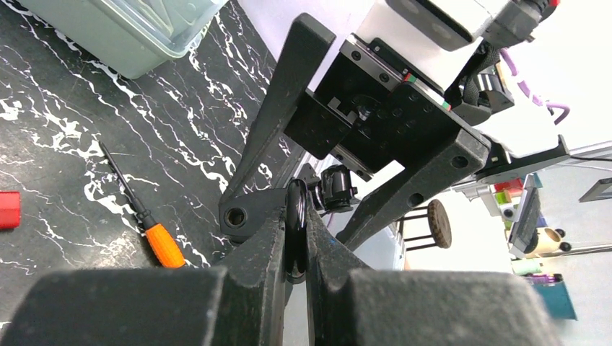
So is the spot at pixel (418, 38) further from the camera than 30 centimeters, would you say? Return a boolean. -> False
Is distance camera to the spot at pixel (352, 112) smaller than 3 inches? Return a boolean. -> False
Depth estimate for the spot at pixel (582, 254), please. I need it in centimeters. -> Approx. 235.2 centimeters.
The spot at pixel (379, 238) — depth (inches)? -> Approx. 38.3 inches.
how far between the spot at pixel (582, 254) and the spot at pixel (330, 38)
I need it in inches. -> Approx. 123.4 inches.
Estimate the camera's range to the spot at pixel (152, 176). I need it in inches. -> Approx. 16.7 inches.
